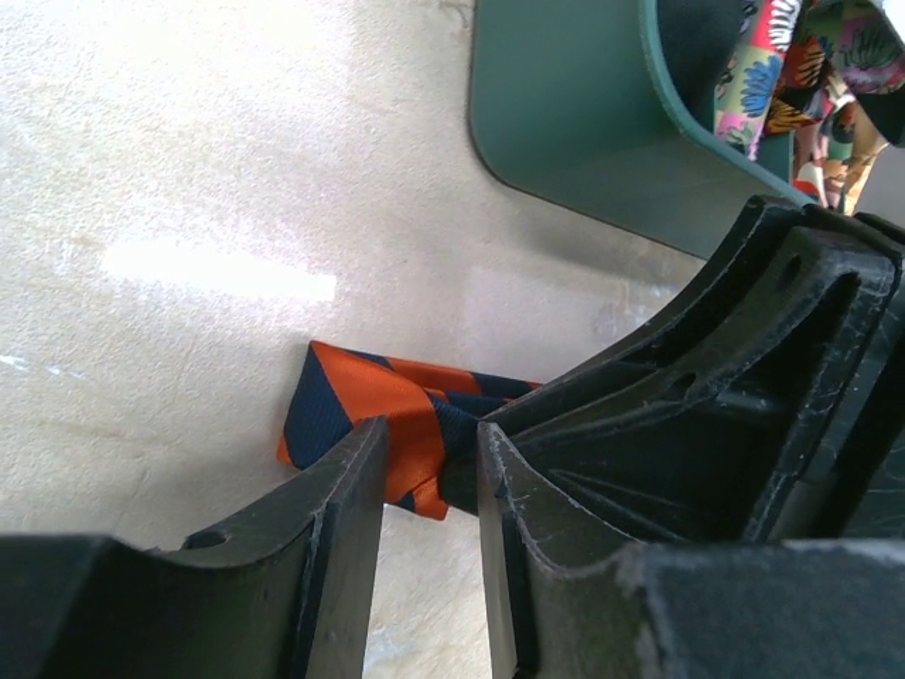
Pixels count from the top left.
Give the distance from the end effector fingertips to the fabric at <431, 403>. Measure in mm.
approx 11mm
